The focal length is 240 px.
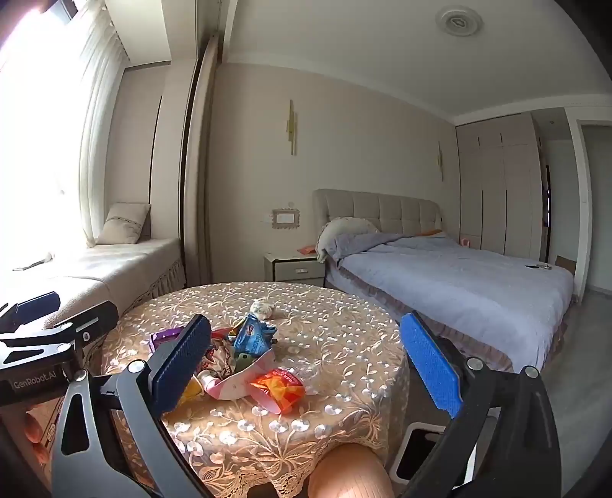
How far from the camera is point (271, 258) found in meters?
2.004

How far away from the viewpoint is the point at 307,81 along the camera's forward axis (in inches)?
82.23

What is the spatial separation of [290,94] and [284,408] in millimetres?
2579

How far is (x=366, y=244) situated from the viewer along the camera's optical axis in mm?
1949

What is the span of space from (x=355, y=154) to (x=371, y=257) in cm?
133.6

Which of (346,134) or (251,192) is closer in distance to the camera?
(251,192)

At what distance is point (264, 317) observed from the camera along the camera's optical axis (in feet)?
1.904

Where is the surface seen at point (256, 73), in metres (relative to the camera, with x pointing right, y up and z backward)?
(-0.508, 1.841, -1.887)

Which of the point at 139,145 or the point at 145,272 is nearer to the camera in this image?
the point at 145,272

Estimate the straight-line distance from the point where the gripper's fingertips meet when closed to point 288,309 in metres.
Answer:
0.549

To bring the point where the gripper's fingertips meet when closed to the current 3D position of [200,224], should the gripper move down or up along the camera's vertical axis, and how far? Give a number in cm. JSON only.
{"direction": "up", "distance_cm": 24.8}

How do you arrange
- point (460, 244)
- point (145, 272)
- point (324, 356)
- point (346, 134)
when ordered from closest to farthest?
1. point (324, 356)
2. point (145, 272)
3. point (346, 134)
4. point (460, 244)

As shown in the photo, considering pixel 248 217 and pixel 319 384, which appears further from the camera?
pixel 248 217

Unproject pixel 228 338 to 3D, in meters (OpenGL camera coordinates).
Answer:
(-0.147, -0.164, -0.409)

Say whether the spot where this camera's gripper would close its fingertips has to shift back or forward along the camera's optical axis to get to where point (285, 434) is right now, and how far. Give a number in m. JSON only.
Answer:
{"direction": "forward", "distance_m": 0.101}

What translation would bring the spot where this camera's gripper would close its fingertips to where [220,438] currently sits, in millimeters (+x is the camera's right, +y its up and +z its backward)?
(-106, -195, -81)

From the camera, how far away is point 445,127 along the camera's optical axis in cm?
286.6

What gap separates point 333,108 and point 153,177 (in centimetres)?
193.7

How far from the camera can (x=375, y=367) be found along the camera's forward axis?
1.245 ft

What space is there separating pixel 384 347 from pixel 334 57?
268.3 centimetres

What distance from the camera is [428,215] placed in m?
2.750

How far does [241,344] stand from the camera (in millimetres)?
395

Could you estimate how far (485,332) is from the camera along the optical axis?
2.201ft

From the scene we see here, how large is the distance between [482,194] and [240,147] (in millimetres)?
3333

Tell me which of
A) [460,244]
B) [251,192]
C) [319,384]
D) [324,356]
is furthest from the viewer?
[460,244]

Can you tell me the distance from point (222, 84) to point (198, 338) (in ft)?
8.278

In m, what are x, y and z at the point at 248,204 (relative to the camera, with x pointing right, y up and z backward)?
(-0.529, 0.440, -2.110)
